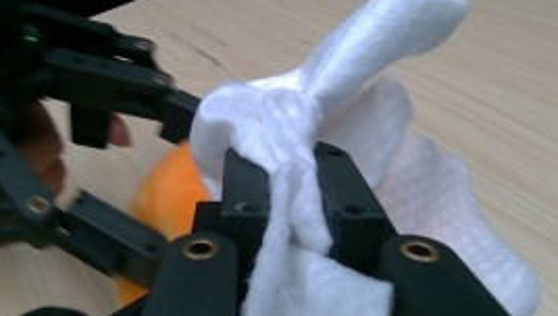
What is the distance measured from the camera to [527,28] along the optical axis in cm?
41.7

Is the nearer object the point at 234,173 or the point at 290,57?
the point at 234,173

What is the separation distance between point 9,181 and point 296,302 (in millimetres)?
102

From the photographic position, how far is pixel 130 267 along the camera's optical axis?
13.2 cm

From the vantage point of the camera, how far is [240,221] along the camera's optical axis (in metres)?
0.076

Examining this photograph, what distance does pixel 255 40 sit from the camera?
43.0cm

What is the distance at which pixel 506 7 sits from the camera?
448mm

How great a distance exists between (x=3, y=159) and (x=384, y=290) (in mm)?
121

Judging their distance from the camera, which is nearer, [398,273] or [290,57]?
[398,273]

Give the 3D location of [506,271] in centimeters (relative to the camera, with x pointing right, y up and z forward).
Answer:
(6.3, -3.2, 13.4)

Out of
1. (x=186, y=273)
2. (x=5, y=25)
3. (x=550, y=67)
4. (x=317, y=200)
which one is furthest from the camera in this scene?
(x=550, y=67)

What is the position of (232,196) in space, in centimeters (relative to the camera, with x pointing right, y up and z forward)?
(-0.9, -0.7, 8.1)

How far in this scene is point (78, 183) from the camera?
0.988ft

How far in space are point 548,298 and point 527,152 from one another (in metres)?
0.105

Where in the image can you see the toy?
(161, 196)

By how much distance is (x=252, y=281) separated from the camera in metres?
0.073

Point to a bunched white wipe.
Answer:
[338,102]

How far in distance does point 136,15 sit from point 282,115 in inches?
17.91

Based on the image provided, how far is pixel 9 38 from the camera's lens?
0.537 ft
